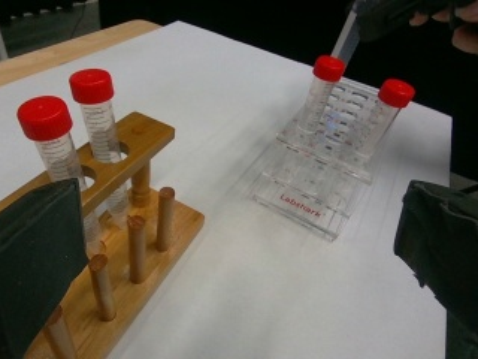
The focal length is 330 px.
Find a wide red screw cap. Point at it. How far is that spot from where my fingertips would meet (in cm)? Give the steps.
Where the fingertips would meet: at (236, 201), depth ~ 11.4 cm
Wide red screw cap: at (396, 93), depth ~ 21.6 cm
Forward = object depth - fingertip depth = 21.6 - 11.4 = 10.2 cm
Right of the fingertips ~ 11.6 cm
Down from the fingertips ~ -6.6 cm
Distance = sqrt(forward**2 + right**2 + down**2) = sqrt(10.2**2 + 11.6**2 + (-6.6)**2) = 16.8 cm
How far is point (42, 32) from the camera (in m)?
1.990
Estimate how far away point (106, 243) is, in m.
0.230
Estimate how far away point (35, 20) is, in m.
2.109
